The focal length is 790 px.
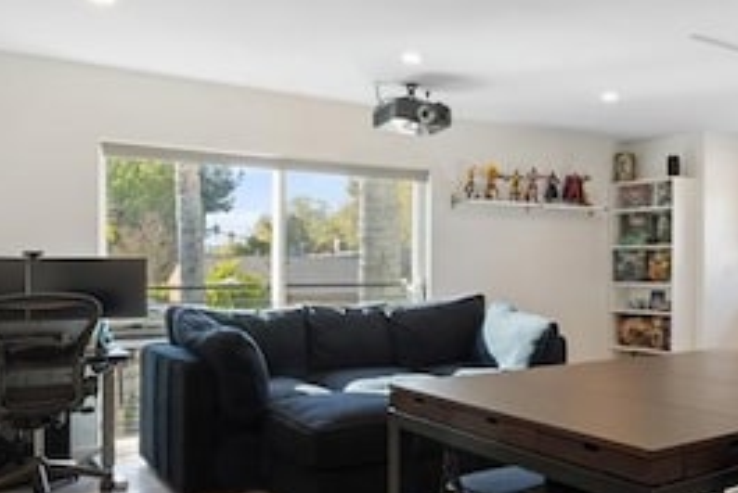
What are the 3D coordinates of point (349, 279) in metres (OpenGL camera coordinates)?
(-0.10, -0.26, -6.05)

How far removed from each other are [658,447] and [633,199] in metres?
5.81

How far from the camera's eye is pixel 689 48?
4.20 meters

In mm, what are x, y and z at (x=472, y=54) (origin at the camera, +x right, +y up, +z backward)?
(614, 1077, -4528)

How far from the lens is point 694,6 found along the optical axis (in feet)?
11.6

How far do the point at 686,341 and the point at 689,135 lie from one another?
71.7 inches

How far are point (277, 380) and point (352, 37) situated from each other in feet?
6.66

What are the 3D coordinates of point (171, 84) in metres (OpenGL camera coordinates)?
(-1.18, 1.00, -5.44)

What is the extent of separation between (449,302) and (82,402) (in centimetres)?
248

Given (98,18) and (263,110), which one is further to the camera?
(263,110)

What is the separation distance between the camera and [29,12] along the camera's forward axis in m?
4.22

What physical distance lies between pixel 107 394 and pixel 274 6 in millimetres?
2251

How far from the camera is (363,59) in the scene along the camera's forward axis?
4.77 meters

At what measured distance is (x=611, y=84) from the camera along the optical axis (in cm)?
510

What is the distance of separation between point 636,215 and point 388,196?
2.44 metres

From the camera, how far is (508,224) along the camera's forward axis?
6599 millimetres

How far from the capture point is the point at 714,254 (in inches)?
259

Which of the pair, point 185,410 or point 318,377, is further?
point 318,377

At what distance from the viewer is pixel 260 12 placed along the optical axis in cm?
400

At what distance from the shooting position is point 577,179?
6.84 meters
